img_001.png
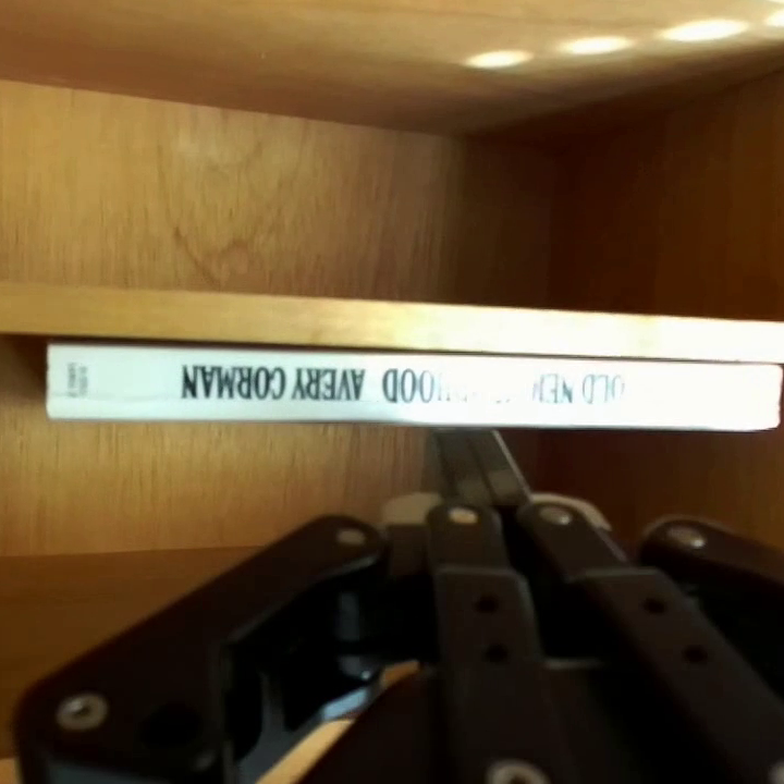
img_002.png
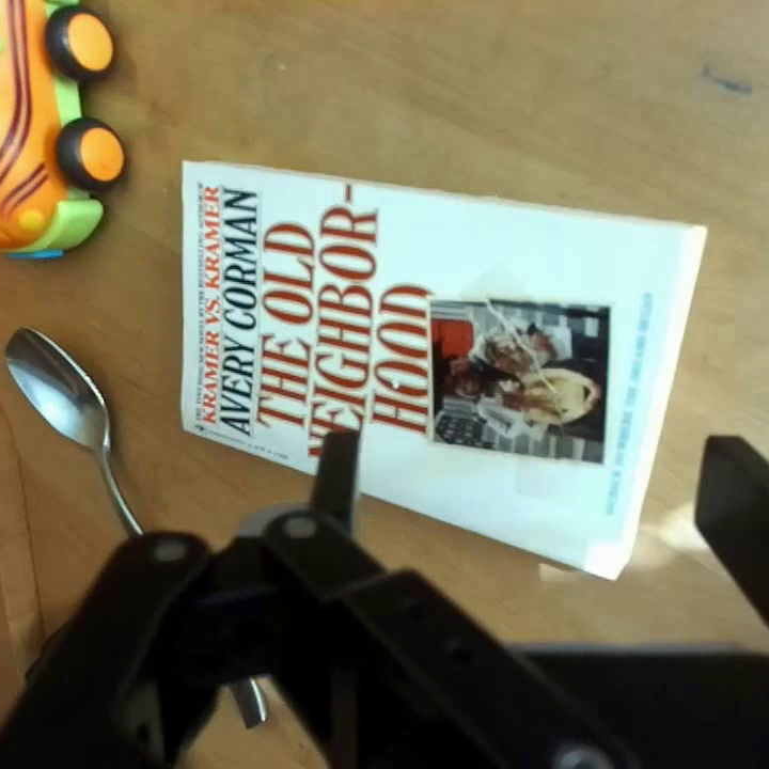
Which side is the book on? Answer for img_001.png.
Left.

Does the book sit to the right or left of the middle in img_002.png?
Right.

